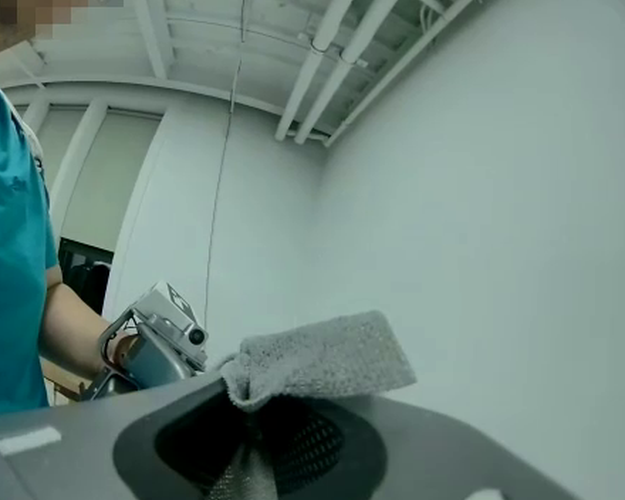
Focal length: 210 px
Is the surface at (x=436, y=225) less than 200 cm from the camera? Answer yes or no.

Yes

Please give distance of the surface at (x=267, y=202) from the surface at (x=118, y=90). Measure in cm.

It comes to 189.9 cm.

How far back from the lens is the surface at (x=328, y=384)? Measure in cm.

Roughly 6.6 cm.

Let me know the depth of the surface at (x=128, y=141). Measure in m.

The surface at (x=128, y=141) sits about 1.439 m away.

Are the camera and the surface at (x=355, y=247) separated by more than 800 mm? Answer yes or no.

Yes

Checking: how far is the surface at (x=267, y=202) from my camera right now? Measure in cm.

The surface at (x=267, y=202) sits about 174.2 cm away.

